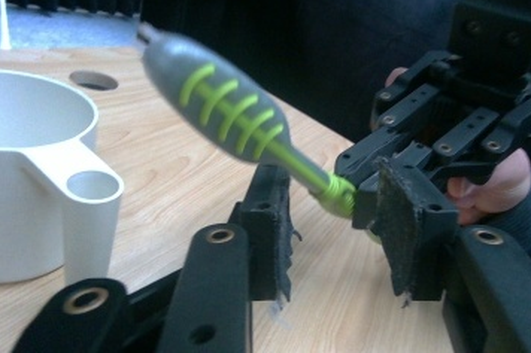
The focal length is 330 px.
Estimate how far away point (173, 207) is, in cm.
27.7
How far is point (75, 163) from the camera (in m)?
0.143
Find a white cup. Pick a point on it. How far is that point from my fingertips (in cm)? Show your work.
Where the fingertips would meet: pixel (333, 180), depth ~ 11.2 cm
White cup: pixel (54, 186), depth ~ 13.1 cm
Ahead = object depth - fingertip depth = 13.1 - 11.2 = 1.9 cm
Right of the fingertips ~ -11.2 cm
Down from the fingertips ~ 0.3 cm
Total distance = sqrt(ahead**2 + right**2 + down**2) = sqrt(1.9**2 + (-11.2)**2 + 0.3**2) = 11.4 cm
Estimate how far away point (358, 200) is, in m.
0.117
